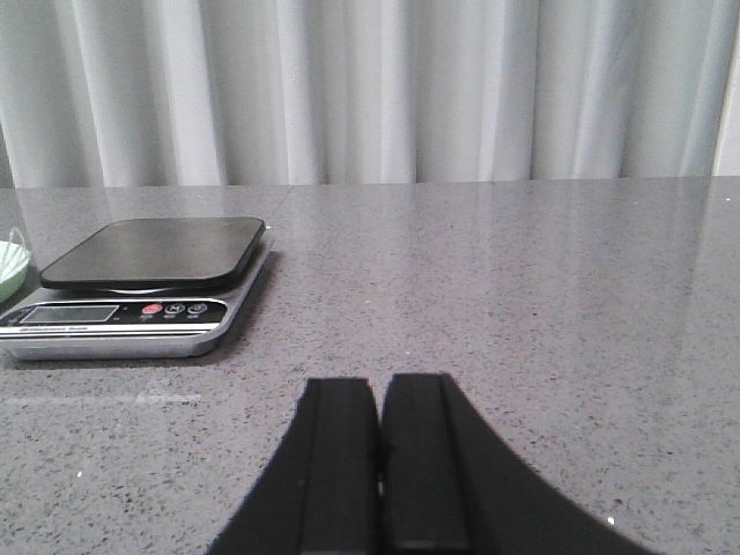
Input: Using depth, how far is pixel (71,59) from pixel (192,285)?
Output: About 22.1 in
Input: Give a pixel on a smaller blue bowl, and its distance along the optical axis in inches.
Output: Not in view
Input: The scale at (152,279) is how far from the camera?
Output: About 15.0 in
